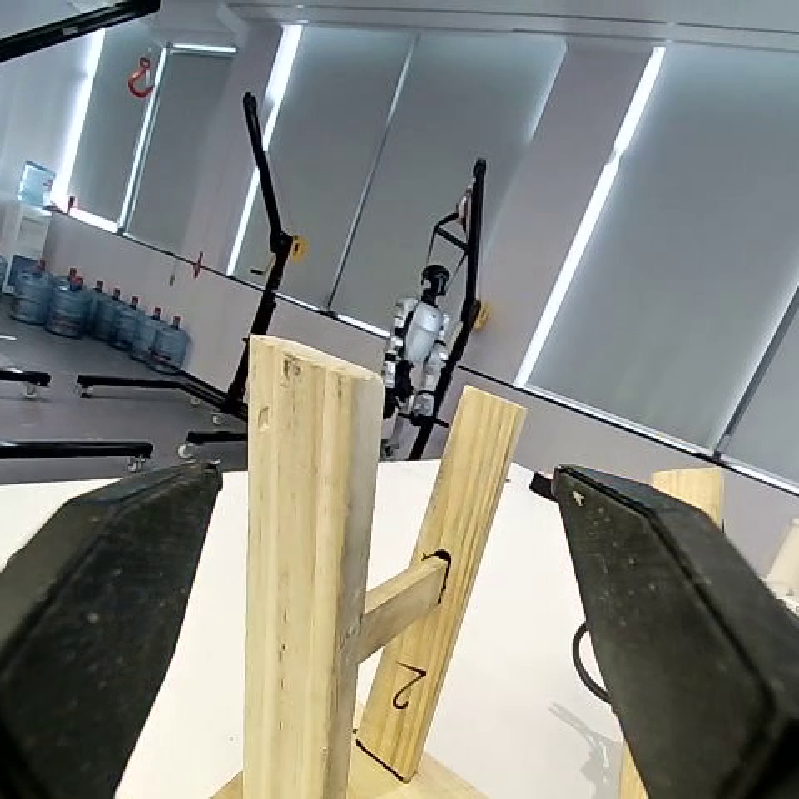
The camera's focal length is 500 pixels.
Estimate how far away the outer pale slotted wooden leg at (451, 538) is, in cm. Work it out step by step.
Actual size ~ 21.1 cm
Edge pixels: (383, 766), (494, 396)
Size in pixels = sqrt((494 - 383)**2 + (766 - 396)**2) = 386 px
Distance from the camera = focal length * actual size / size in pixels = 500 * 21.1 / 386 = 27.3 cm
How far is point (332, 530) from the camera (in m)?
0.14
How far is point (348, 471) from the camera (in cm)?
13.1
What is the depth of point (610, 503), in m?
0.08
